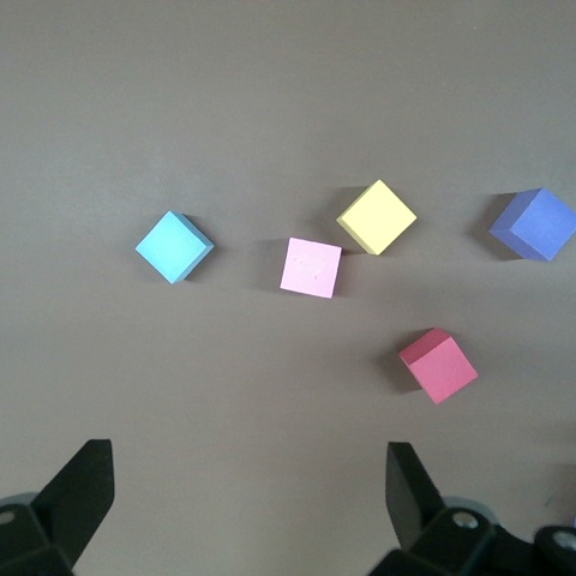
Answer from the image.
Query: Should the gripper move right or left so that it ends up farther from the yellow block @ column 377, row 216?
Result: left
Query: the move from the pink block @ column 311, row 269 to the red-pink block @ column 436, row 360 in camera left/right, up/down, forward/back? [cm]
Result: right: 14.7, down: 10.6, forward: 1.0
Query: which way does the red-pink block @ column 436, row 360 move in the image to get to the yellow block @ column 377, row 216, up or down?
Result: up
